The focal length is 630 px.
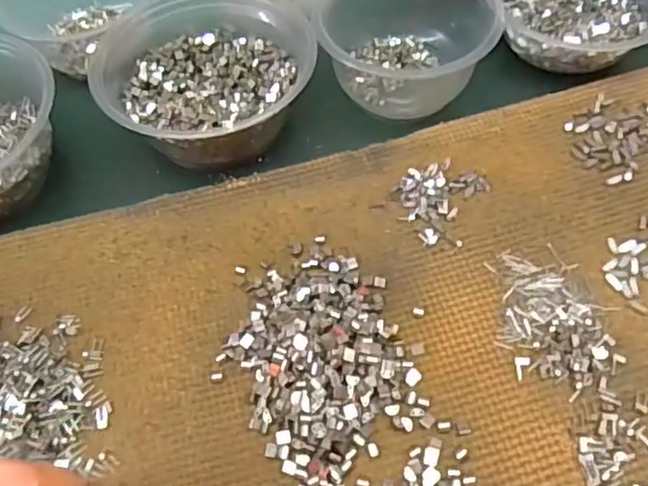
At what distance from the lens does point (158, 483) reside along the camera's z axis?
0.959 feet

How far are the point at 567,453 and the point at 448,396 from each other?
56mm

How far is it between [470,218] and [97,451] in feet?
0.76

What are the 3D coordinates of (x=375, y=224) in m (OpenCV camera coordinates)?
(0.029, -0.011, 0.366)

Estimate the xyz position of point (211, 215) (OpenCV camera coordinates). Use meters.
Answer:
(-0.068, -0.017, 0.372)

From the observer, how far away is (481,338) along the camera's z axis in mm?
327

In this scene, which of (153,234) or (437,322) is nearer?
(437,322)

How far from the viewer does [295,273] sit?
347mm

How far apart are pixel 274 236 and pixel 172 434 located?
0.12m

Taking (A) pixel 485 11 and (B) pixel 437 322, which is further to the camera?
(A) pixel 485 11

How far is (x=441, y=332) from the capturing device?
0.33m

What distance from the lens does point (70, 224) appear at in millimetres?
372

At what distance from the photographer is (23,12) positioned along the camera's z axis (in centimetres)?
42.3

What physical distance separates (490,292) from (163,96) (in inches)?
8.98

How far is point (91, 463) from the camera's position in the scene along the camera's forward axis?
0.971 ft

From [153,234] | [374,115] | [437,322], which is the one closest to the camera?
[437,322]

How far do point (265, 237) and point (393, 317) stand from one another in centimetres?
9.0

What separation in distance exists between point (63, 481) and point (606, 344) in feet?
0.83

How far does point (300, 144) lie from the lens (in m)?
0.41

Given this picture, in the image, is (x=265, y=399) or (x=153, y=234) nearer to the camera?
(x=265, y=399)

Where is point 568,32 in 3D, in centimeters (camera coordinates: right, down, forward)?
(15.8, -13.7, 40.8)

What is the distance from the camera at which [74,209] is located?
414 mm

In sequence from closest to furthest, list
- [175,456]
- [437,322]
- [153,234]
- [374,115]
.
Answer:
[175,456], [437,322], [153,234], [374,115]
